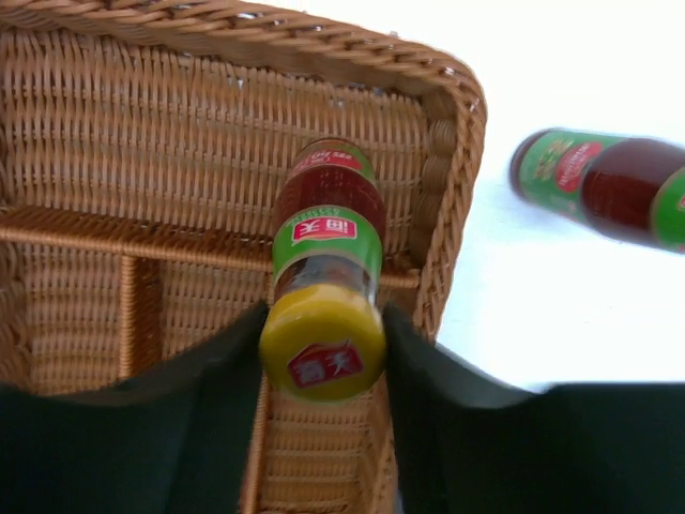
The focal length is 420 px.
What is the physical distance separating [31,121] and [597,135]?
330 millimetres

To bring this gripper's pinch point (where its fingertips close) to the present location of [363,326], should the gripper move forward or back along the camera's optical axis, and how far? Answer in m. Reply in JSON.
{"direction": "back", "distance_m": 0.043}

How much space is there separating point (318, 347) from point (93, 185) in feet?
0.768

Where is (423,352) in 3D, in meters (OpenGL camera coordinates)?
(0.019, -0.021, -0.097)

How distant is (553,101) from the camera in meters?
0.278

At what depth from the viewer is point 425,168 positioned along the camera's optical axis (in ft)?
0.898

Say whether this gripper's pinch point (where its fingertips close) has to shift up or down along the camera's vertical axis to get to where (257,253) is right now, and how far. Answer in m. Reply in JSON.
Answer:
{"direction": "up", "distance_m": 0.023}

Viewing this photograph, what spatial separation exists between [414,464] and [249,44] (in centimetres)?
20.5

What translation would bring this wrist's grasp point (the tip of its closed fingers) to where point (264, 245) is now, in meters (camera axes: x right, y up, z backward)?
(-0.044, 0.028, -0.119)

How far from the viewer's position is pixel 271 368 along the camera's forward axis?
11.3cm

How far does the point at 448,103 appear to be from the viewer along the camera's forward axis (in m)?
0.225

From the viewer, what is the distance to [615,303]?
336 mm

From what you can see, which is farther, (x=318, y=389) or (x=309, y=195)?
(x=309, y=195)

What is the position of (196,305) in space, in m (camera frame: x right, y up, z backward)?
(-0.106, -0.031, -0.303)

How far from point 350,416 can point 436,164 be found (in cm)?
21.4

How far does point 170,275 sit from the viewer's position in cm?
29.3

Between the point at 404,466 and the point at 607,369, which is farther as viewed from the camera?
the point at 607,369

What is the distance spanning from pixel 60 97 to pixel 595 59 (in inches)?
13.22

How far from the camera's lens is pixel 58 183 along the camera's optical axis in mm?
265

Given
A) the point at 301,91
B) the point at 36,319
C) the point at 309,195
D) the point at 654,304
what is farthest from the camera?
the point at 654,304

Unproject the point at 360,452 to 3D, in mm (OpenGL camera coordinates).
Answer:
(15, -162, -357)

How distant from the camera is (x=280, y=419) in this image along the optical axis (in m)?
0.344

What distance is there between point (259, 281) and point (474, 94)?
18.2 cm

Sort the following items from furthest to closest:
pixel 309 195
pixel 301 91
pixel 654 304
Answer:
pixel 654 304 → pixel 301 91 → pixel 309 195

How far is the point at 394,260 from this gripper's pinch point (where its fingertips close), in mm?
142

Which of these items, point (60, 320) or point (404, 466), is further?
point (60, 320)

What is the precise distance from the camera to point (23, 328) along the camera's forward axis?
11.42 inches
